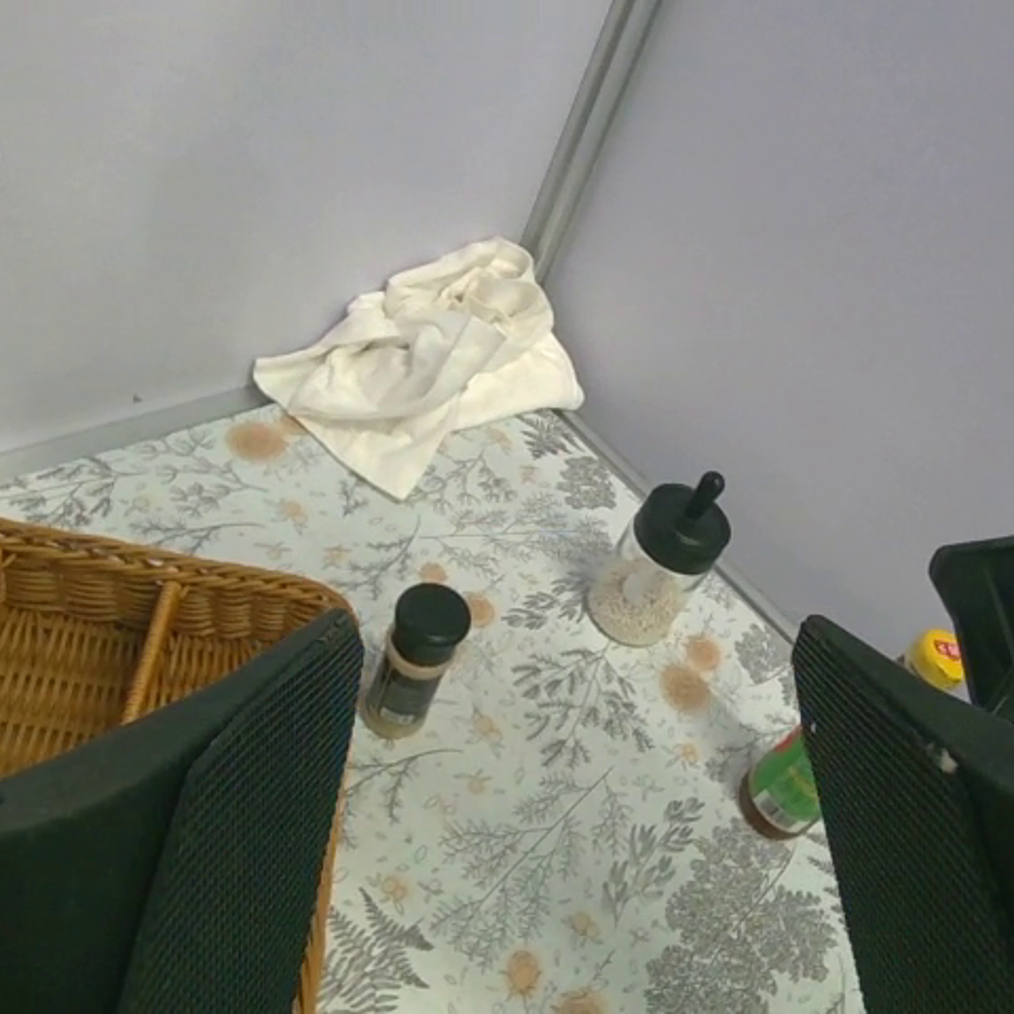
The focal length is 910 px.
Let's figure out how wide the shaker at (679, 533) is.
Around 6.1 cm

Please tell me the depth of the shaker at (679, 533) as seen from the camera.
Around 59.4 cm

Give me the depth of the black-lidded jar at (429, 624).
Around 47.9 cm

